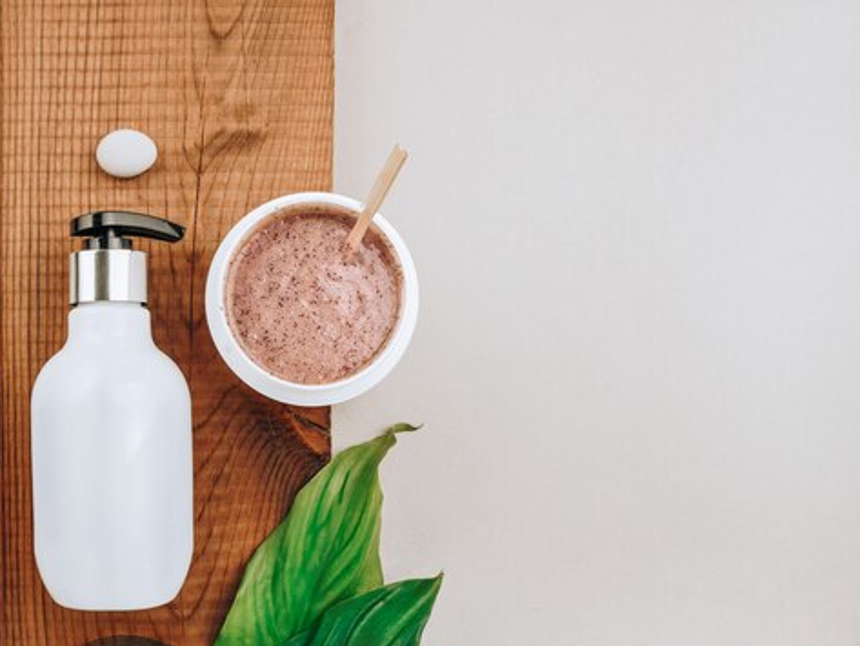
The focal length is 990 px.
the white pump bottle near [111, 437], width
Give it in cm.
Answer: ~7.1 centimetres
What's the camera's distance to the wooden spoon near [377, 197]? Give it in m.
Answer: ~0.420 metres
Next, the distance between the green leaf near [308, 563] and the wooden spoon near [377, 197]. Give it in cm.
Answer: ~17.7 centimetres
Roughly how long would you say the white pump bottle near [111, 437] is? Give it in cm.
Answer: ~17.5 centimetres
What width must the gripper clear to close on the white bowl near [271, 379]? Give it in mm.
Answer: ~96 millimetres
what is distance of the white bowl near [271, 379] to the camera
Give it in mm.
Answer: ~440 millimetres
